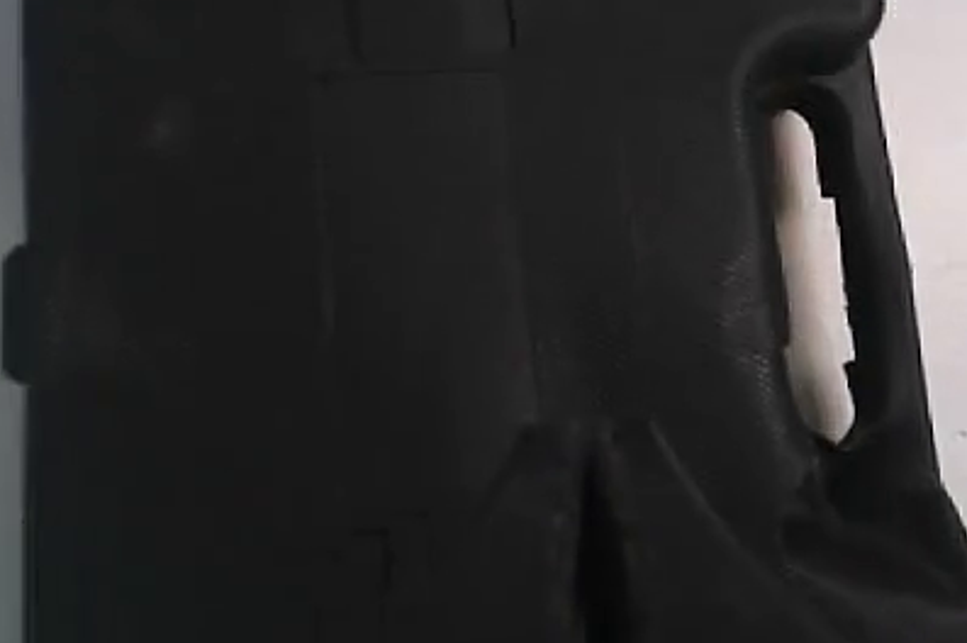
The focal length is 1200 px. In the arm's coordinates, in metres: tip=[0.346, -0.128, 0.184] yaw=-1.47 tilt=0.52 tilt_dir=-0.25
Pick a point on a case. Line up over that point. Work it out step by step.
Case: pixel (417, 74)
Where the gripper would land: (456, 463)
Error right in the image ~ -0.010 m
Error up in the image ~ 0.090 m
Image right, in the arm's axes = (cos(yaw), sin(yaw)) = (cos(-1.47), sin(-1.47)) = (0.101, -0.995)
Image up, in the arm's axes = (-sin(yaw), cos(yaw)) = (0.995, 0.101)
Move = error right * image right + error up * image up = -0.010 * (0.101, -0.995) + 0.090 * (0.995, 0.101) = (0.089, 0.019) m
Goal = tip + move = (0.346, -0.128) + (0.089, 0.019) = (0.435, -0.109) m
Length of the move = sqrt(0.089**2 + 0.019**2) = 0.091 m
Lined up to begin with (within 0.02 m)? 0.091 >= 0.02, so no
